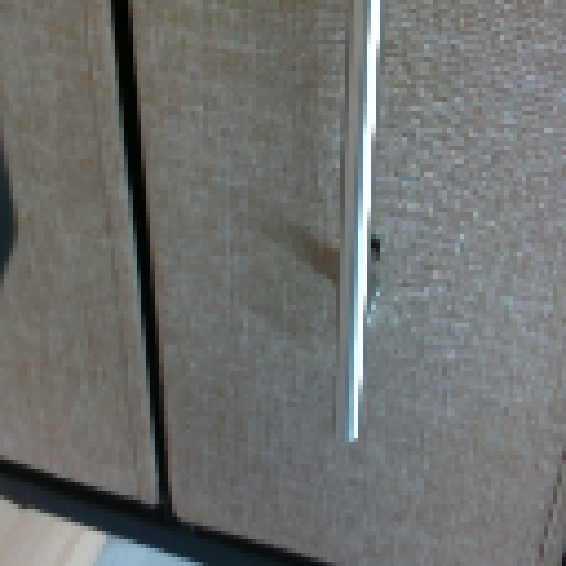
| lens-to-point (227, 395) distance | 27.1 cm |
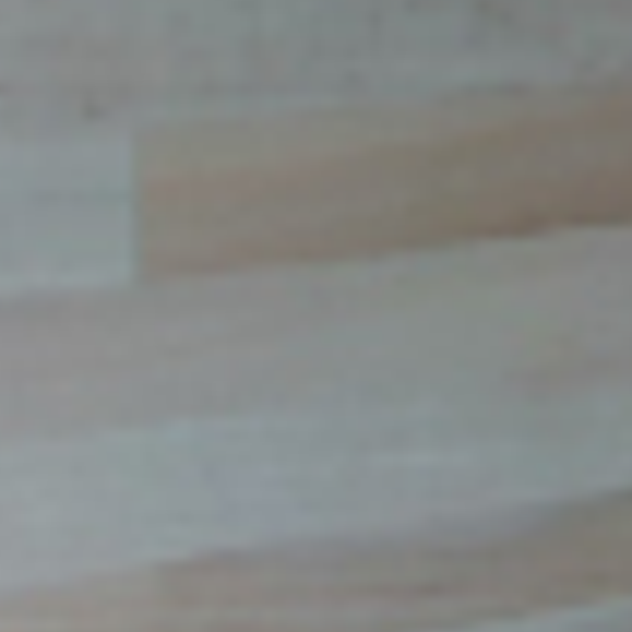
| lens-to-point (172, 208) distance | 41.2 cm |
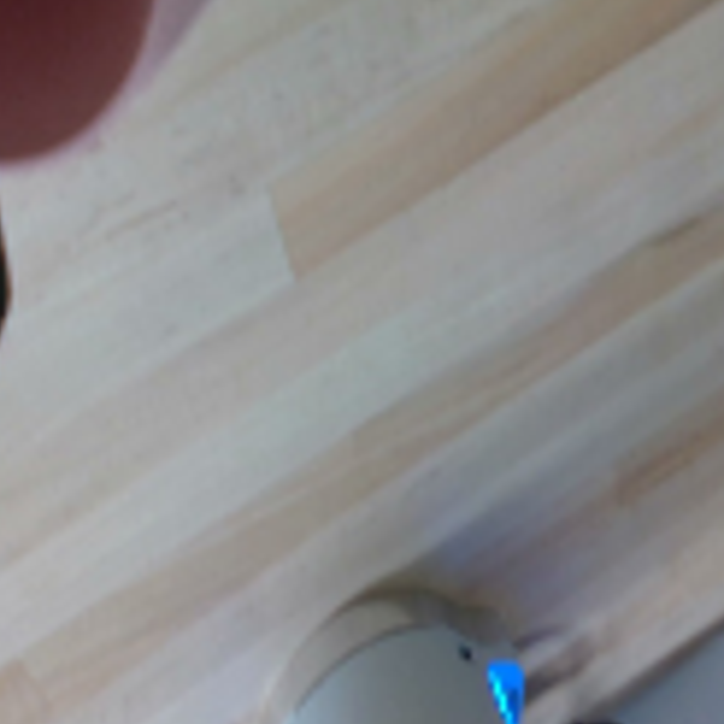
| lens-to-point (120, 138) distance | 25.0 cm |
